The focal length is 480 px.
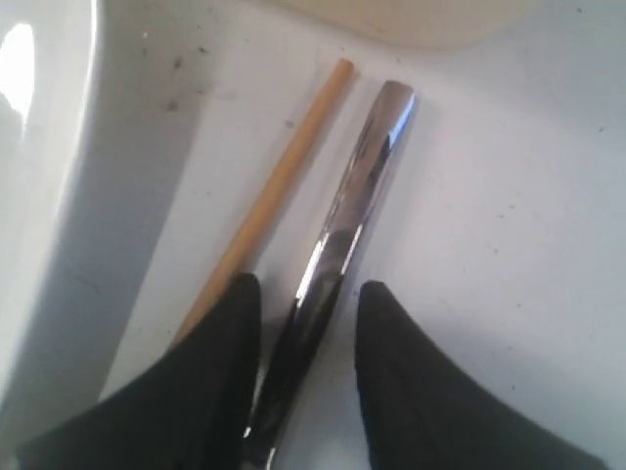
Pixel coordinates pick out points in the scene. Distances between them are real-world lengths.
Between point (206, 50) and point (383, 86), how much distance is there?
5.2 centimetres

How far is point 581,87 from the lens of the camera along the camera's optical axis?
14.3cm

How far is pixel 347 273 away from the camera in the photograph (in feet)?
0.418

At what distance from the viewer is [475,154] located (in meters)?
0.137

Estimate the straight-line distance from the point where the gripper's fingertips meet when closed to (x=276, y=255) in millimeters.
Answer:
24

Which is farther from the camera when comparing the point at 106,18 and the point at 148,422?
the point at 106,18

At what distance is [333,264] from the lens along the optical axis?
0.409 feet

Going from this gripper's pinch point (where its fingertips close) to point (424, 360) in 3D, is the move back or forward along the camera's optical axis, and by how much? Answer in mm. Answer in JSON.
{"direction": "back", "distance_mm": 28}

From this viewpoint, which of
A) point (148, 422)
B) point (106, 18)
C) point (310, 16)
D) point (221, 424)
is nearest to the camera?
point (148, 422)

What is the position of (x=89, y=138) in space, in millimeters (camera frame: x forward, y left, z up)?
(124, 57, 20)

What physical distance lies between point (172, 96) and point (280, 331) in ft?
0.233

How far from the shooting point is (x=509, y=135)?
0.138 metres

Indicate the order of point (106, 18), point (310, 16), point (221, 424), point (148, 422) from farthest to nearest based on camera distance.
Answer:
point (310, 16) → point (106, 18) → point (221, 424) → point (148, 422)

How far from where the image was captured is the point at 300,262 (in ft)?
0.414

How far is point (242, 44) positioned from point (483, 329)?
0.103 m

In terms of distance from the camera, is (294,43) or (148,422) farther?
(294,43)

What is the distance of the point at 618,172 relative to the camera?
0.137m

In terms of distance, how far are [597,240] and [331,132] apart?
3.09 inches

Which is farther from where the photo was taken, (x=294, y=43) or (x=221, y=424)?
(x=294, y=43)

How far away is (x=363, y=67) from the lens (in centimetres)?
14.1

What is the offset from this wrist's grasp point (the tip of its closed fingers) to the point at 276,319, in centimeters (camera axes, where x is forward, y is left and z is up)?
(0.2, 0.8, 0.6)

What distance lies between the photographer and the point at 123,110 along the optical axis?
0.132 metres

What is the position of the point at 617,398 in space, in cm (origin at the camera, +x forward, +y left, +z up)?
(12.4, -7.8, -4.7)

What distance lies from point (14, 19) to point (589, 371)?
176mm

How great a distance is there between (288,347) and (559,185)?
0.286 ft

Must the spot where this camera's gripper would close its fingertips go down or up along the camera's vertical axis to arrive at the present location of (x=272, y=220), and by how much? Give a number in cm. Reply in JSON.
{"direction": "up", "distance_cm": 3.1}

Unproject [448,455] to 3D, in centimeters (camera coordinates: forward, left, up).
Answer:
(7.1, -2.0, -3.5)
